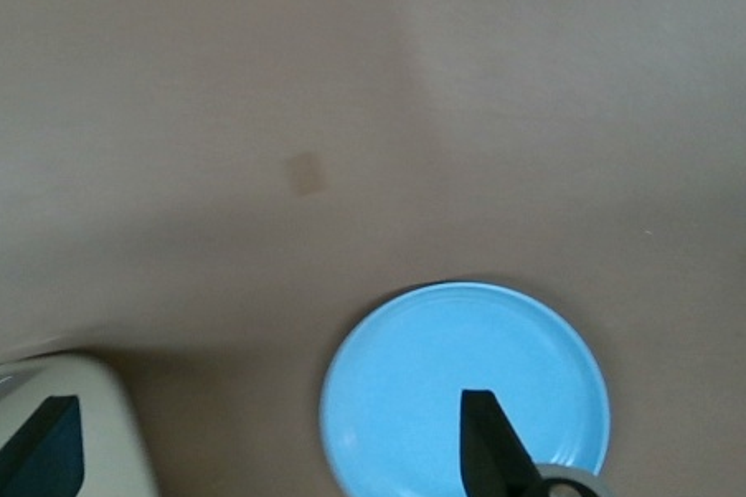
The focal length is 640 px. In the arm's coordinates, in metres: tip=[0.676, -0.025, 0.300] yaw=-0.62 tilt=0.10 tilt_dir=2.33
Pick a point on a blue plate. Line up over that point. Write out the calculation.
Blue plate: pixel (448, 339)
Spot straight below the gripper: (345, 220)
Offset right in the image ≈ 0.073 m
Offset up in the image ≈ -0.085 m
Image right, in the arm's axes = (cos(yaw), sin(yaw)) = (cos(-0.62), sin(-0.62)) = (0.814, -0.581)
Image up, in the arm's axes = (-sin(yaw), cos(yaw)) = (0.581, 0.814)
Move = offset right × image right + offset up × image up = 0.073 × (0.814, -0.581) + (-0.085) × (0.581, 0.814) = (0.010, -0.112) m
Goal = tip + move = (0.676, -0.025) + (0.010, -0.112) = (0.686, -0.137) m
Length of the move = √(0.010² + (-0.112)²) = 0.112 m
Lined up already (within 0.02 m)? 0.112 ≥ 0.02, so no
